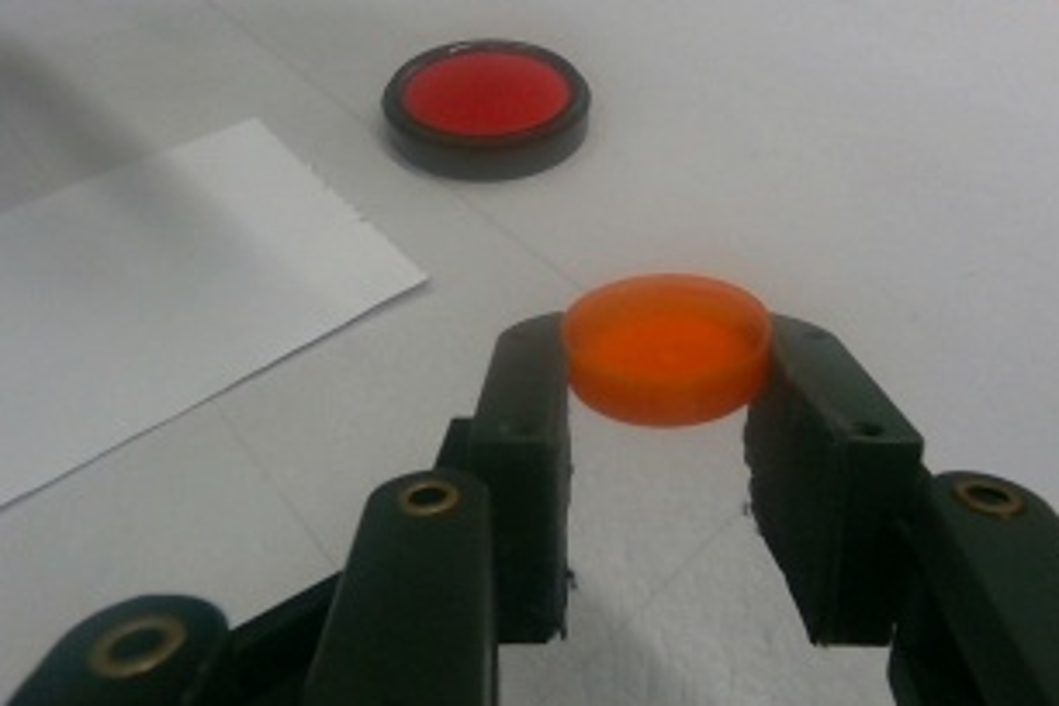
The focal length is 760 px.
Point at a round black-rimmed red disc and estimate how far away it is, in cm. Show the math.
Position in the image: (486, 102)
Edge pixels: (385, 109), (586, 109)
Apparent size = 586 - 385 = 201 px
Physical size ≈ 6.5 cm
Distance from the camera = focal length * physical size / apparent size = 760 * 6.5 / 201 = 24.6 cm
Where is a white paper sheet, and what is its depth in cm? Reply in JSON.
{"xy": [74, 316], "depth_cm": 19.4}
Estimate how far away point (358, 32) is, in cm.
30.2
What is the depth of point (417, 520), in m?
0.064
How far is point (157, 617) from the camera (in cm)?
5.7
